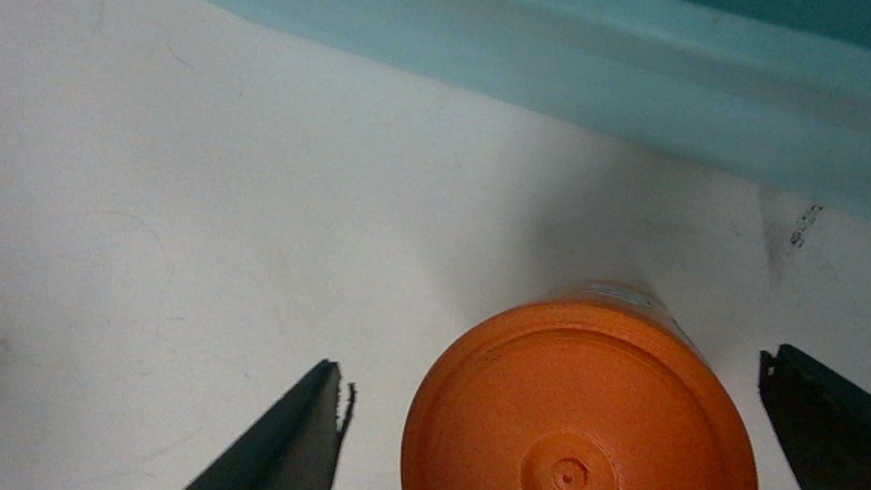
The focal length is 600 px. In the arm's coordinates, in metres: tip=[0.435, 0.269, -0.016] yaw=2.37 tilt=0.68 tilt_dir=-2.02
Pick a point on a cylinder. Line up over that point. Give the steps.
Cylinder: pixel (576, 465)
Spot straight below the gripper: (527, 365)
Offset right in the picture ≈ 0.010 m
Offset up in the picture ≈ -0.010 m
Picture right, in the arm's axes = (cos(yaw), sin(yaw)) = (cos(2.37), sin(2.37)) = (-0.717, 0.697)
Picture up, in the arm's axes = (-sin(yaw), cos(yaw)) = (-0.697, -0.717)
Move = offset right × picture right + offset up × picture up = 0.010 × (-0.717, 0.697) + (-0.010) × (-0.697, -0.717) = (0.000, 0.014) m
New position = tip + move = (0.435, 0.269) + (0.000, 0.014) = (0.435, 0.283) m
Distance to move = √(0.000² + 0.014²) = 0.014 m
Lined up to begin with (within 0.02 m)? 0.014 < 0.02, so yes
